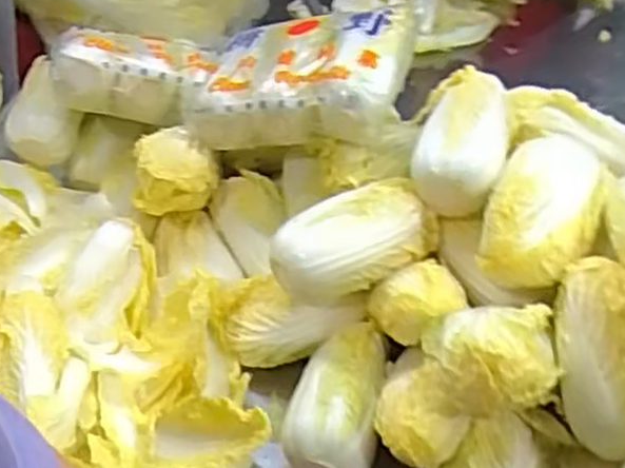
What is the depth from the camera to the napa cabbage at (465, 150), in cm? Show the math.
Edge pixels: (485, 72), (440, 215)
Physical size across the line of sight ≈ 12.5 cm
Size in pixels = √((485 − 440)² + (215 − 72)²) = 150 px
Focal length ≈ 810 px
Depth = focal length × physical size / size in pixels = 810 × 12.5 / 150 = 67.5 cm
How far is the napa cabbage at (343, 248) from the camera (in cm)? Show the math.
Edge pixels: (277, 279), (425, 205)
Physical size across the line of sight ≈ 13.6 cm
Size in pixels = √((425 − 277)² + (279 − 205)²) = 165 px
Depth = focal length × physical size / size in pixels = 810 × 13.6 / 165 = 66.8 cm
